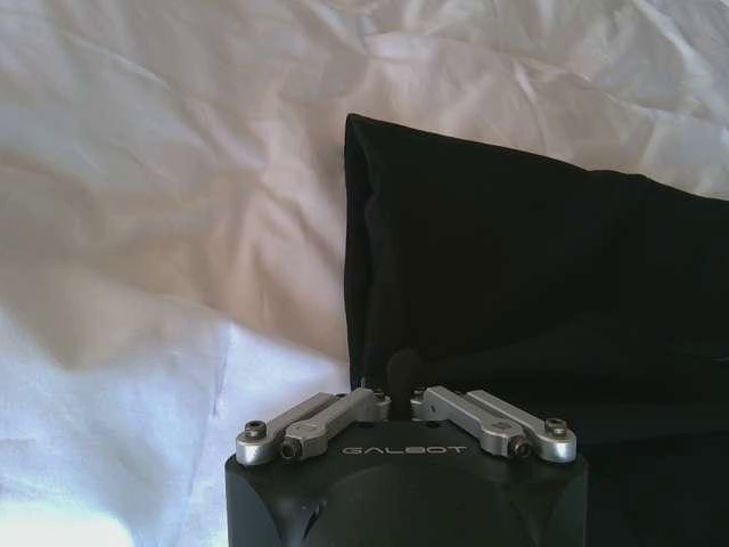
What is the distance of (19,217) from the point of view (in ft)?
0.736

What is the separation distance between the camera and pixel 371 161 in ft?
1.030

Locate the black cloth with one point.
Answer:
(513,274)

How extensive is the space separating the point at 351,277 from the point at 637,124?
0.459m

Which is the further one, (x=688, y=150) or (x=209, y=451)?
(x=688, y=150)

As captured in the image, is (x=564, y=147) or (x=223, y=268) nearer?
(x=223, y=268)

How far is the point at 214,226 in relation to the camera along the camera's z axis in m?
0.276

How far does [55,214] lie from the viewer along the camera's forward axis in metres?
0.235

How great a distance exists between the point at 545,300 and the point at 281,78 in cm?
27.4

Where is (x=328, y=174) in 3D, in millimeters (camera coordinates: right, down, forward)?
(-28, -77, 329)

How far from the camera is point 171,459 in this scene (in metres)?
0.200

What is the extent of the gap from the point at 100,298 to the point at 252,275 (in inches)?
3.10

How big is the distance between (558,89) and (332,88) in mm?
263

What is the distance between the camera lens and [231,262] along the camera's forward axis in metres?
0.265

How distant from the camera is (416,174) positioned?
1.057 ft

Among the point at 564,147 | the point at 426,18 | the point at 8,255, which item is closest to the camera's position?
the point at 8,255

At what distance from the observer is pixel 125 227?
0.823 ft

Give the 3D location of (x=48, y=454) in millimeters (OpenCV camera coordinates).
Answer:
(-131, 72, 184)
